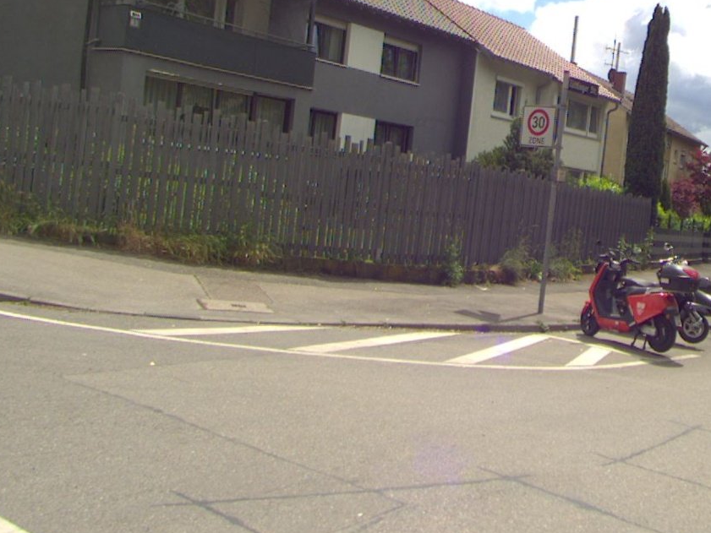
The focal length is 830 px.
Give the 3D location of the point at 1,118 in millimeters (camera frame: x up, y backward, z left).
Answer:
(1885, -11892, 4505)

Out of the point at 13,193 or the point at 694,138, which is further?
the point at 694,138

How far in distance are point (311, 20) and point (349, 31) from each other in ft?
9.10

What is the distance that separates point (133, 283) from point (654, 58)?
62.8 feet

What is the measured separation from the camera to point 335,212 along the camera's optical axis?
12.8m

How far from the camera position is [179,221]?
12083 millimetres

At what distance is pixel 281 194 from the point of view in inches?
491

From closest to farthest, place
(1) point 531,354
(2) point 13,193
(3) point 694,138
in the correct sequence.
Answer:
1. (1) point 531,354
2. (2) point 13,193
3. (3) point 694,138

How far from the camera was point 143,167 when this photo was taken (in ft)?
39.2

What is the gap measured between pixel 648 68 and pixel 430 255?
14.1 metres

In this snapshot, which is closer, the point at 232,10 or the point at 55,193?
the point at 55,193

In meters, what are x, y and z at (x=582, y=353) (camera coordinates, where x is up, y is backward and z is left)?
(-0.97, -9.36, -2.61)

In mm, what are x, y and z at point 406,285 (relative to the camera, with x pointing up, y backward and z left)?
(-284, -12648, -780)

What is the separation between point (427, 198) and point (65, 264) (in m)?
5.48

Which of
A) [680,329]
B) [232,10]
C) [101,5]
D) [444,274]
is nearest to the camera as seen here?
[680,329]

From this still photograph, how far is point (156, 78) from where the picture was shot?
67.1ft

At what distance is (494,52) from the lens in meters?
28.6

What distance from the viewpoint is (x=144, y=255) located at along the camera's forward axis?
38.4 feet

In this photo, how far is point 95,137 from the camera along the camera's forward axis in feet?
38.7

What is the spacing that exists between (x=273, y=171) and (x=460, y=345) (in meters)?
4.53

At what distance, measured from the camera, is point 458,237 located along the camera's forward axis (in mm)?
13929

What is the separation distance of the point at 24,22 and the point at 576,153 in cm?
1976

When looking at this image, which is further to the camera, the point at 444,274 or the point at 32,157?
the point at 444,274
